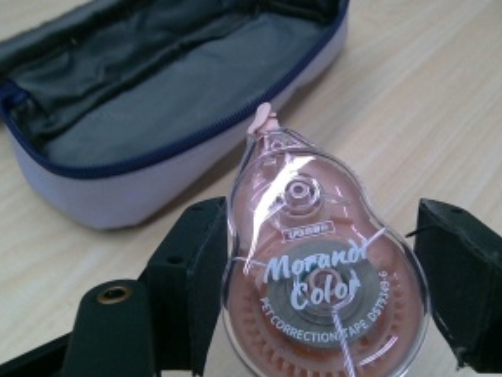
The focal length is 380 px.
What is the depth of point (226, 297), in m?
0.084
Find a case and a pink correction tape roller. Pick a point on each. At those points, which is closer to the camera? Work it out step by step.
Case: pixel (127, 87), depth ~ 24.5 cm
Pink correction tape roller: pixel (327, 296), depth ~ 7.9 cm
Depths: 7.9 < 24.5
Closer: pink correction tape roller
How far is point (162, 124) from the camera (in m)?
0.224
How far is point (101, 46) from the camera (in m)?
0.238
